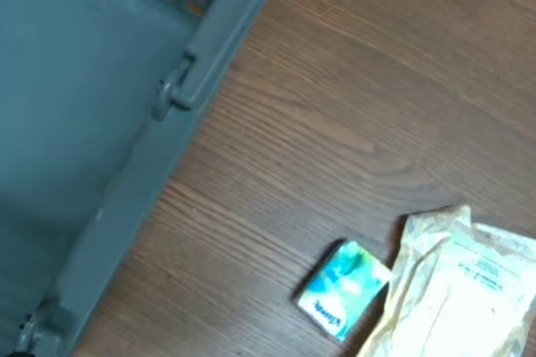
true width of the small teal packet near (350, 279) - 5.0 centimetres
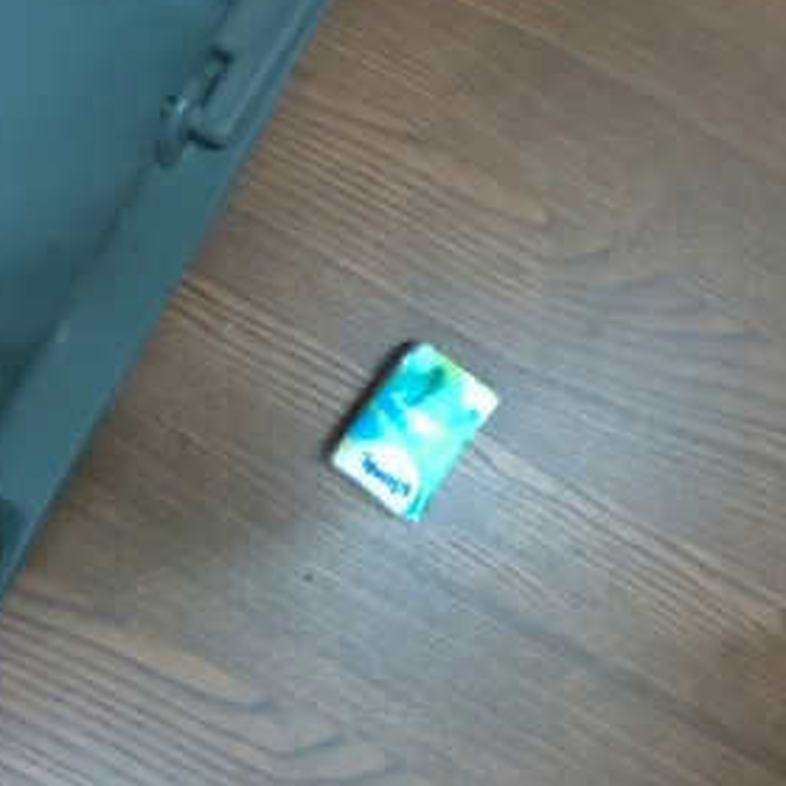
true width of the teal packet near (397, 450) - 5.1 centimetres
